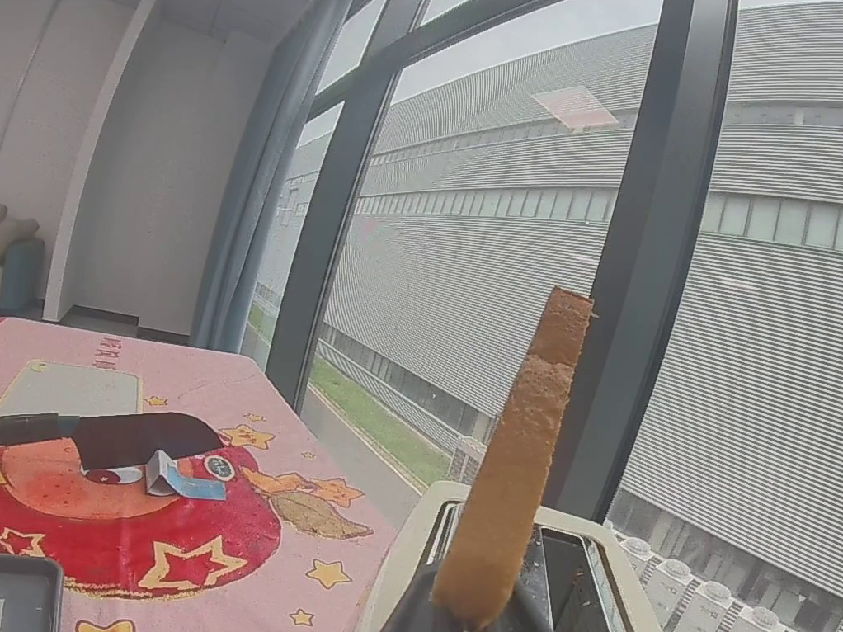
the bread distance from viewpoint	7 centimeters
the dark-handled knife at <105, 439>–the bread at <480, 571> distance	49 centimeters
